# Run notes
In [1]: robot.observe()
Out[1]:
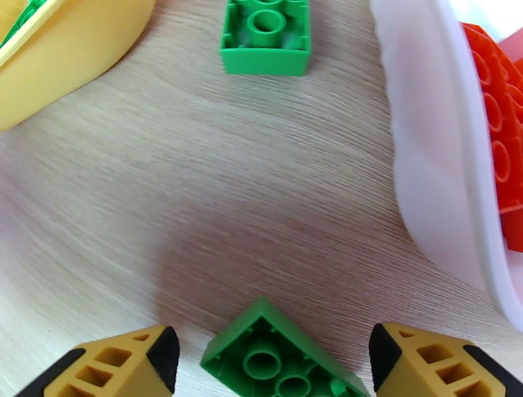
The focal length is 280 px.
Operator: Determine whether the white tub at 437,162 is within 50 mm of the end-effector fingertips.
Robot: No.
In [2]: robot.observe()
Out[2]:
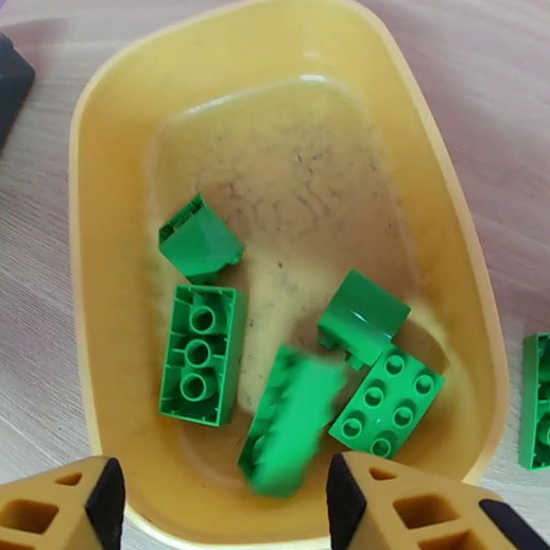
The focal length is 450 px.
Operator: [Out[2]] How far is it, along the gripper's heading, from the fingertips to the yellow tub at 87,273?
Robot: The gripper's remaining advance to be level with the yellow tub at 87,273 is 110 mm.
